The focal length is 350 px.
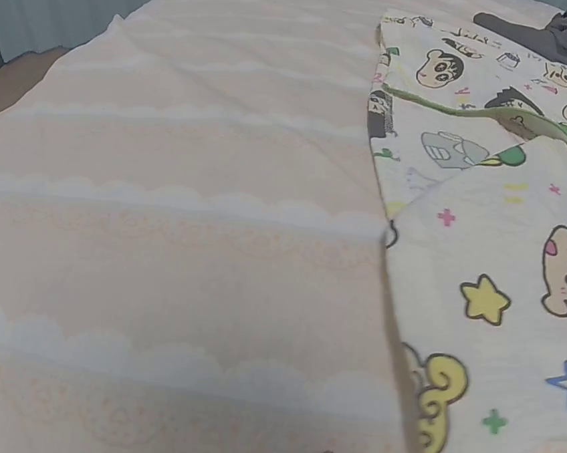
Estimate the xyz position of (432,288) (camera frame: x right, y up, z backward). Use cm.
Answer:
(5.6, -2.3, -12.1)

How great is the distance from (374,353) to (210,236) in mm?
80

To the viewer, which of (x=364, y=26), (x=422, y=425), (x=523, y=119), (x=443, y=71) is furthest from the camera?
(x=364, y=26)

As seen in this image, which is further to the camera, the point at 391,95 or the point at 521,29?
the point at 521,29

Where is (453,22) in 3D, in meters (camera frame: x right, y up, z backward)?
(0.223, 0.292, -0.416)

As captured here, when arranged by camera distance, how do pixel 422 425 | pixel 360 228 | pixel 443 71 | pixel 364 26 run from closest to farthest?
pixel 422 425, pixel 360 228, pixel 443 71, pixel 364 26

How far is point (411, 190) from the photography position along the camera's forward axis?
0.17 meters

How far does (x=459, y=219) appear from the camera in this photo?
0.14m

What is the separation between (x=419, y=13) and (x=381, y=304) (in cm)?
47.7

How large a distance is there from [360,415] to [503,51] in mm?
448

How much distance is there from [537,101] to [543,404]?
0.28 metres

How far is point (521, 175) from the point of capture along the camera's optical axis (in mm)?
165

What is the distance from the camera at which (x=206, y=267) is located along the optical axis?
132 millimetres

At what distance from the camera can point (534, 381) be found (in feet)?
0.30

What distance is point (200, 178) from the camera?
0.554 feet

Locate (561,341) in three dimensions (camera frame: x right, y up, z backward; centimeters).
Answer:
(10.6, -4.1, -10.2)

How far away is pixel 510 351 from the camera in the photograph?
0.10 meters

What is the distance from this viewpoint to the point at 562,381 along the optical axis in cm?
9.2

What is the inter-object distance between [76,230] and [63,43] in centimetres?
192.7

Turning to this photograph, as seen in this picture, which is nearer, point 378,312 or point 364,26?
point 378,312

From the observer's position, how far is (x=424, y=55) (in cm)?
29.0

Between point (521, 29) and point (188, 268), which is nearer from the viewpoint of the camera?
point (188, 268)

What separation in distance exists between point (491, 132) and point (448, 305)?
6.26 inches
